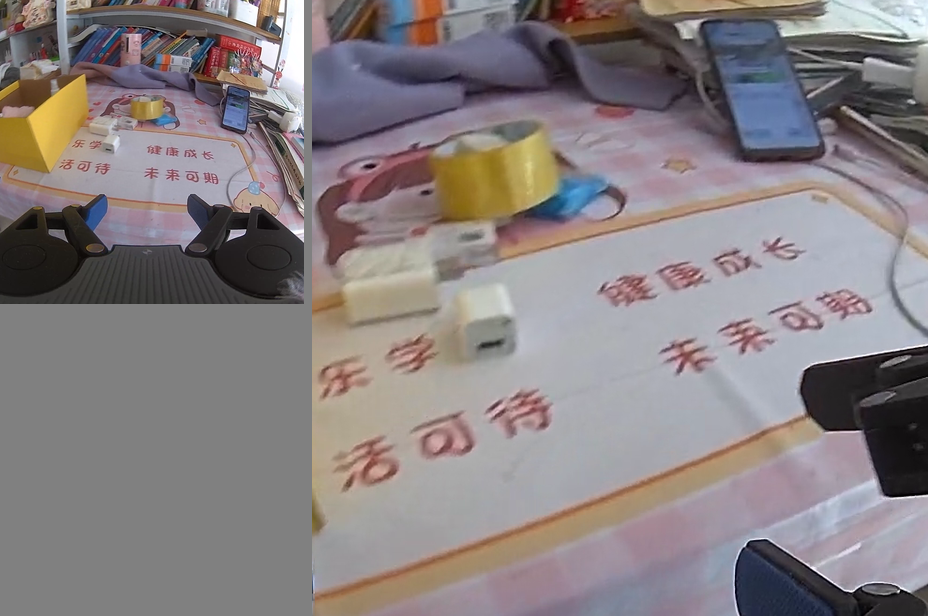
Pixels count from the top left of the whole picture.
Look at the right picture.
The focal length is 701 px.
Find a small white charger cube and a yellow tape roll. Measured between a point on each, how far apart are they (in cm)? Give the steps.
Small white charger cube: at (486, 321), depth ≈ 32.5 cm
Yellow tape roll: at (495, 169), depth ≈ 40.7 cm
Offset in the image plane ≈ 10.0 cm
Depth offset = 40.7 − 32.5 = 8.2 cm
Distance = √(offset in the image plane² + depth offset²) = √(10.0² + 8.2²) = 12.9 cm
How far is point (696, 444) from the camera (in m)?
0.29
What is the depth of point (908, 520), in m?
0.28
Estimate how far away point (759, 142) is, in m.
0.51
